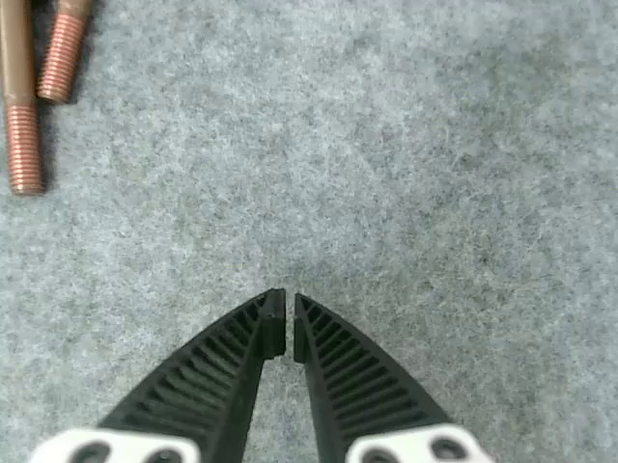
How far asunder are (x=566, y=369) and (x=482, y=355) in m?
0.027

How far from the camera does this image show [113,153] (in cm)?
14.1

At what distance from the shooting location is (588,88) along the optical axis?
0.479 ft

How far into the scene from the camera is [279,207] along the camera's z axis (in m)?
0.140

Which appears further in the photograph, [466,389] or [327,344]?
[466,389]

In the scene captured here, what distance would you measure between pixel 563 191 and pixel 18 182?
17.1cm

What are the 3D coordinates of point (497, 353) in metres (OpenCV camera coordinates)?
(0.056, 0.038, 0.137)

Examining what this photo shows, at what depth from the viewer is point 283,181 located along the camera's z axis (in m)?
0.141

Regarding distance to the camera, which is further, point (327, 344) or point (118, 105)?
point (118, 105)

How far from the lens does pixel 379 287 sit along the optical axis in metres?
0.138

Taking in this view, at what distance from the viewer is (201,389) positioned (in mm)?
91

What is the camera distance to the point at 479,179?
14.2 centimetres

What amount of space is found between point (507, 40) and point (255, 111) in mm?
88

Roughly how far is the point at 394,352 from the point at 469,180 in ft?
0.198

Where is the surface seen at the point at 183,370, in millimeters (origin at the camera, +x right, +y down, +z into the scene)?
(-29, 30, 94)

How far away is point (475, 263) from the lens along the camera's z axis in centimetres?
14.0

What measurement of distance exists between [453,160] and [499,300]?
0.047 m

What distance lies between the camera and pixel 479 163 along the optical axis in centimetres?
14.3

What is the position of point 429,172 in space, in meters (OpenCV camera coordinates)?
(0.036, -0.020, 0.142)

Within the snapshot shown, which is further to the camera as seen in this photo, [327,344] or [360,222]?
[360,222]

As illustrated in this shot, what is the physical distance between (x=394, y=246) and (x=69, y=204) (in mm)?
104
